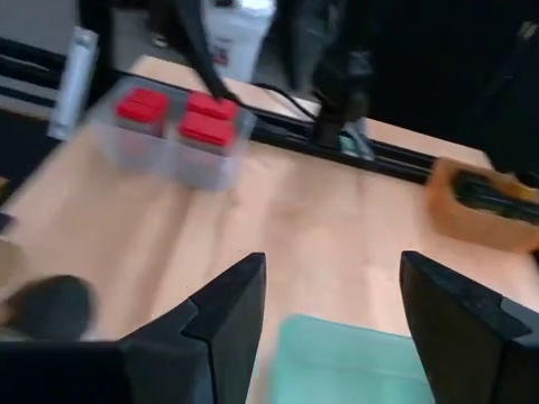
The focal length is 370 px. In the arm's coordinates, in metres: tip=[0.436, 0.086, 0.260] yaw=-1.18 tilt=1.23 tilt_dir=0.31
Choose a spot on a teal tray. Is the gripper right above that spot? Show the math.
Teal tray: pixel (344, 364)
Going straight down, the gripper lands: below the picture
Offset right in the picture ≈ 0.100 m
Offset up in the picture ≈ 0.103 m
Picture right, in the arm's axes = (cos(yaw), sin(yaw)) = (cos(-1.18), sin(-1.18)) = (0.381, -0.925)
Picture up, in the arm's axes = (-sin(yaw), cos(yaw)) = (0.925, 0.381)
Move = offset right · picture right + offset up · picture up = 0.100 · (0.381, -0.925) + 0.103 · (0.925, 0.381) = (0.133, -0.053) m
Target = tip + move = (0.436, 0.086) + (0.133, -0.053) = (0.569, 0.033) m
Length of the move = √(0.133² + (-0.053)²) = 0.143 m
Lined up (within 0.02 m)? 0.143 ≥ 0.02, so no
